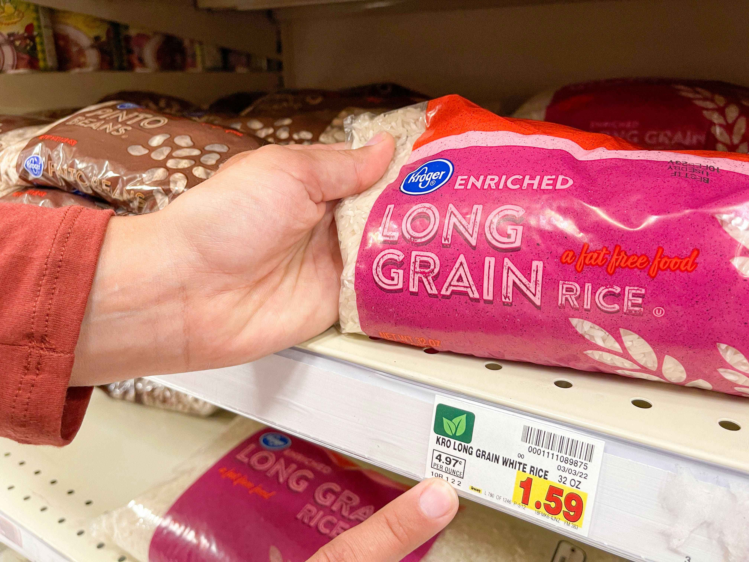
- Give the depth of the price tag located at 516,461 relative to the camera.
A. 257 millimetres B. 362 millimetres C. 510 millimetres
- A
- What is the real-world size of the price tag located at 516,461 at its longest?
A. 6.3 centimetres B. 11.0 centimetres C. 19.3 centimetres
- A
